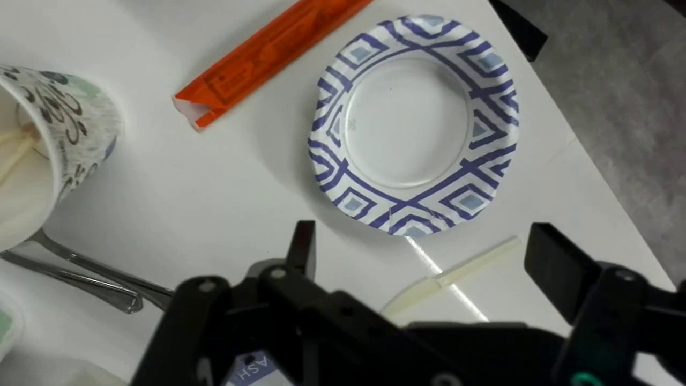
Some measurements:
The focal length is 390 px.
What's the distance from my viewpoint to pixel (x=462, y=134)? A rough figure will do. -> 0.30 metres
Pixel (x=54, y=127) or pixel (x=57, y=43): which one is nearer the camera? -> pixel (x=54, y=127)
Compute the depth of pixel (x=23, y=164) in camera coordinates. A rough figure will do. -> 0.23 metres
